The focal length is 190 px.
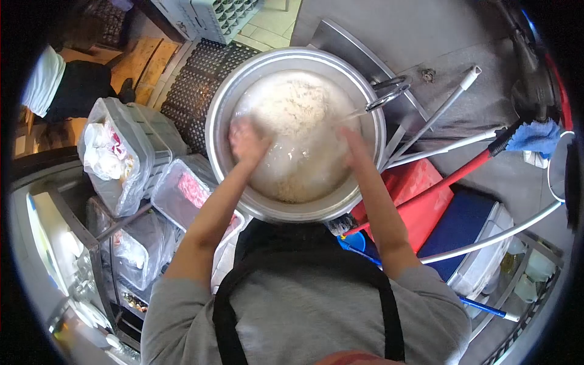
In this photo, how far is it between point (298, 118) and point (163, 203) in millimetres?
950

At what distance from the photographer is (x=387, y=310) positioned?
0.158 m

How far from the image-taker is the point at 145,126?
691 mm

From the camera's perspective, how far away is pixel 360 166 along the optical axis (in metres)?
0.377

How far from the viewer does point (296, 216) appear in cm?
46.2

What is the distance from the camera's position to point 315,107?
0.442 meters

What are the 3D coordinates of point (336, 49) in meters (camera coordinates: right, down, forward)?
(0.135, -0.448, 0.477)

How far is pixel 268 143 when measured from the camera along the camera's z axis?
1.413 feet

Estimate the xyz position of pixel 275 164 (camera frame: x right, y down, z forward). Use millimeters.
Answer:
(-54, -63, 523)

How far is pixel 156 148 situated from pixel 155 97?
0.668 meters

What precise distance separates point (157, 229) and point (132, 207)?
0.701 ft

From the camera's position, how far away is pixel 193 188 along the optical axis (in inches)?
40.83

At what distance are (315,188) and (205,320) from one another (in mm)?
463

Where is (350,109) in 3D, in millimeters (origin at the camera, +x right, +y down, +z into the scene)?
(157, -223, 485)

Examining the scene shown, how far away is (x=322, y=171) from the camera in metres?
0.549

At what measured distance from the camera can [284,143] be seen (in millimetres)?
505
